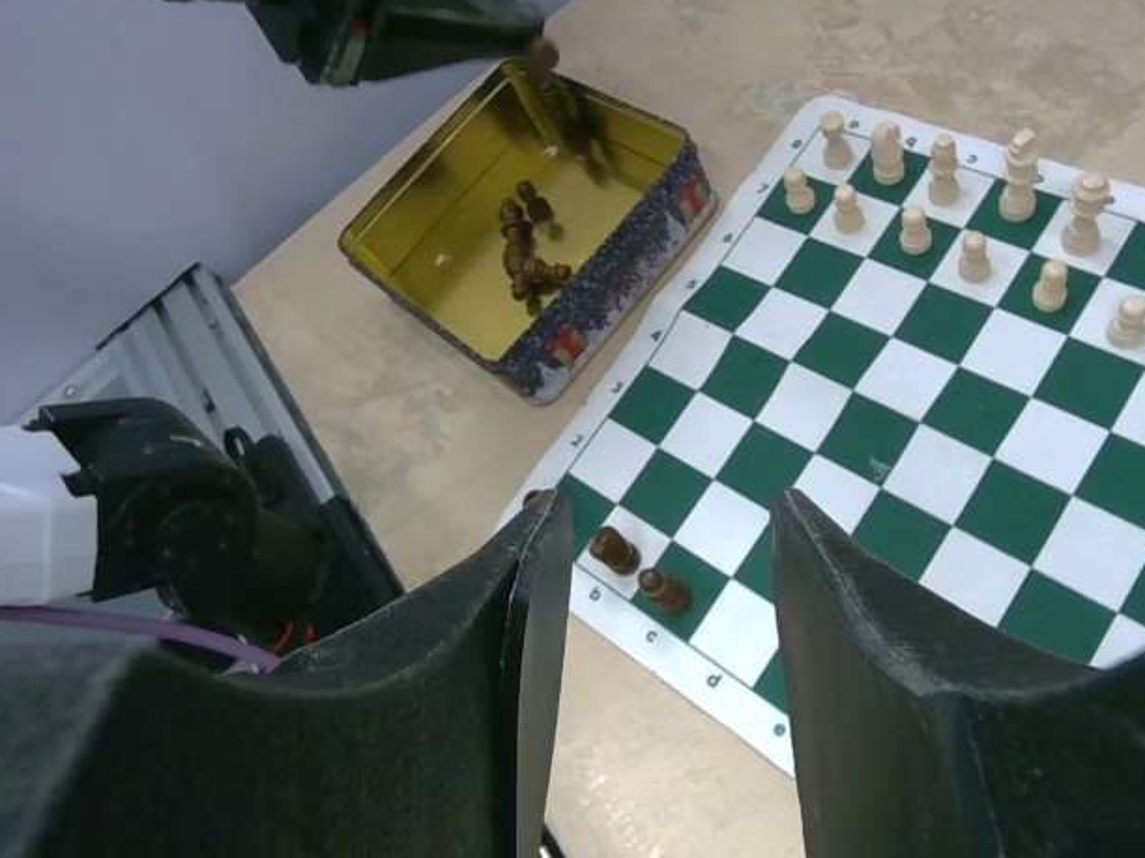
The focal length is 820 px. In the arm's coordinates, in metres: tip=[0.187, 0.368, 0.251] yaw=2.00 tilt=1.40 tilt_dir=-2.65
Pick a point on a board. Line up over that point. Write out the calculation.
Board: pixel (1086, 483)
Where the gripper would land: (850, 708)
Gap right in the image ~ 0.113 m
Gap up in the image ~ 0.088 m
Image right, in the arm's axes = (cos(yaw), sin(yaw)) = (cos(2.00), sin(2.00)) = (-0.416, 0.909)
Image up, in the arm's axes = (-sin(yaw), cos(yaw)) = (-0.909, -0.416)
Move = gap right * image right + gap up * image up = 0.113 * (-0.416, 0.909) + 0.088 * (-0.909, -0.416) = (-0.127, 0.066) m
Target = tip + move = (0.187, 0.368) + (-0.127, 0.066) = (0.060, 0.434) m
Distance to move = sqrt((-0.127)**2 + 0.066**2) = 0.143 m
Already lined up (within 0.02 m)? 0.143 >= 0.02, so no
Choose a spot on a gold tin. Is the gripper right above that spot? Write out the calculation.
Gold tin: pixel (612, 165)
Where the gripper would land: (850, 708)
Gap right in the image ~ -0.117 m
Gap up in the image ~ 0.338 m
Image right, in the arm's axes = (cos(yaw), sin(yaw)) = (cos(2.00), sin(2.00)) = (-0.416, 0.909)
Image up, in the arm's axes = (-sin(yaw), cos(yaw)) = (-0.909, -0.416)
Move = gap right * image right + gap up * image up = -0.117 * (-0.416, 0.909) + 0.338 * (-0.909, -0.416) = (-0.259, -0.247) m
Target = tip + move = (0.187, 0.368) + (-0.259, -0.247) = (-0.072, 0.121) m
Distance to move = sqrt((-0.259)**2 + (-0.247)**2) = 0.358 m
Lined up (within 0.02 m)? 0.358 >= 0.02, so no
